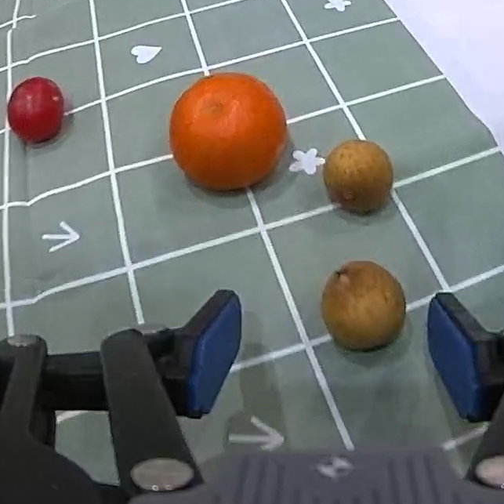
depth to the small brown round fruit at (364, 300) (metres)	0.164
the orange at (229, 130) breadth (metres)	0.041
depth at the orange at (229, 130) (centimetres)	19.4
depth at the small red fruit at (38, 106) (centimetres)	22.1
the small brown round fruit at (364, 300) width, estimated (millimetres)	25
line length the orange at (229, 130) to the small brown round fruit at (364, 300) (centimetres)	7.3
